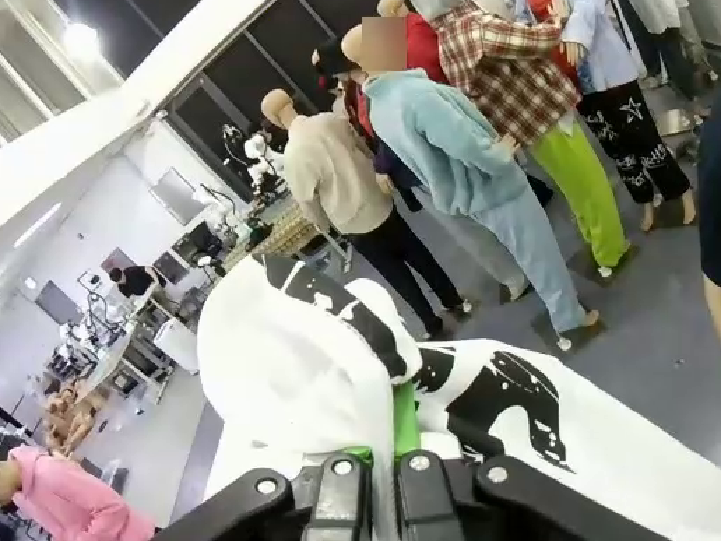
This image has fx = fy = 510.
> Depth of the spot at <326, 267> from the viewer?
around 4.59 m
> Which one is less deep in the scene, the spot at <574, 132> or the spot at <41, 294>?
the spot at <574, 132>
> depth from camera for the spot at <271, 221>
around 4.52 m
